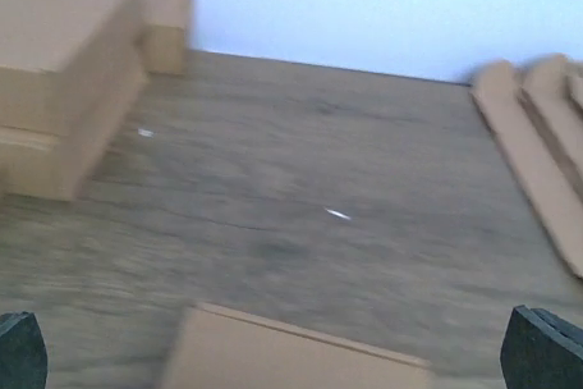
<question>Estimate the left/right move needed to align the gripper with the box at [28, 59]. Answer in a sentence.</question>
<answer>The horizontal offset in the image from the tool tip to the box at [28, 59] is 15.7 centimeters to the left.</answer>
